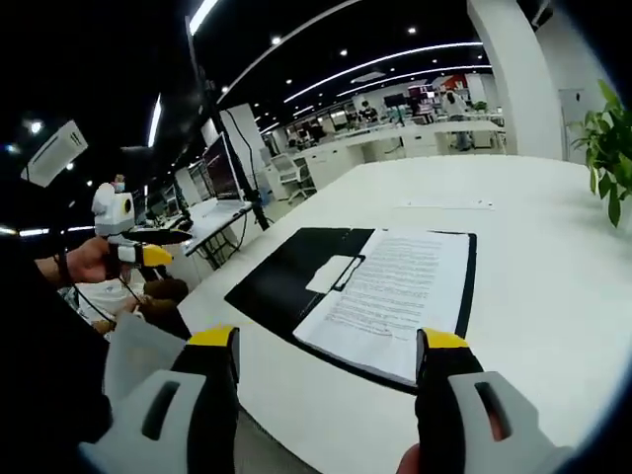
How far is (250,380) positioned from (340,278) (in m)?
0.23

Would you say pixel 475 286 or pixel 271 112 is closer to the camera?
pixel 475 286

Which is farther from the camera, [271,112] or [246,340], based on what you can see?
[271,112]

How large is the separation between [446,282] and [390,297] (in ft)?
0.31

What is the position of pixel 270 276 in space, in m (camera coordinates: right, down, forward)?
(-0.124, 0.079, 0.469)

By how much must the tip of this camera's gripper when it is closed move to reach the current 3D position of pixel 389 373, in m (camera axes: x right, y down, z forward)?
(0.069, 0.086, 0.066)

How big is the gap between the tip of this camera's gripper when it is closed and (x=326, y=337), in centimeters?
16.0

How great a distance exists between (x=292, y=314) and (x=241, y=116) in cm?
532.9

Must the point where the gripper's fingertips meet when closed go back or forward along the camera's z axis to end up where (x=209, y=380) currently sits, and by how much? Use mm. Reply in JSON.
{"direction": "back", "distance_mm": 48}

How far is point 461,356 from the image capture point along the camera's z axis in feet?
0.28

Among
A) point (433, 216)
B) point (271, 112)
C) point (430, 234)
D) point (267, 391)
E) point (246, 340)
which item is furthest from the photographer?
point (271, 112)

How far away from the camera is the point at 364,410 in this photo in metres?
0.17

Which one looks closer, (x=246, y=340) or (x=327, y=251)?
(x=246, y=340)

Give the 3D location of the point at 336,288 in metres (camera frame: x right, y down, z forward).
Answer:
(0.021, 0.080, 0.351)

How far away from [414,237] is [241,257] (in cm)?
49.3

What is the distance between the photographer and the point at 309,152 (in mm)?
2676

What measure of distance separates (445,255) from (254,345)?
365 millimetres

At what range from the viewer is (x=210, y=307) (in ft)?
1.44

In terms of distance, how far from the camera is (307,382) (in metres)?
0.23

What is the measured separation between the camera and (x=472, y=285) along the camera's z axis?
0.831ft

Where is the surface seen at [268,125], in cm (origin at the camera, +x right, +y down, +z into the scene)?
(-153.8, -320.0, 499.3)

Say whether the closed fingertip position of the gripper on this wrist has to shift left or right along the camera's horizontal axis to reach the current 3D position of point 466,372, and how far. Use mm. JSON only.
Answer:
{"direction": "right", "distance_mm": 65}

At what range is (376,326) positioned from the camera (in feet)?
0.84

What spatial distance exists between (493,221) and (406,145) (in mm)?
2063

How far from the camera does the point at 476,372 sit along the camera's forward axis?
0.07 metres

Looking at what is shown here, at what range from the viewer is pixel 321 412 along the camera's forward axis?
0.604ft

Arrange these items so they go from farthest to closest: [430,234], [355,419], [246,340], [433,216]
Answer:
[433,216], [430,234], [246,340], [355,419]
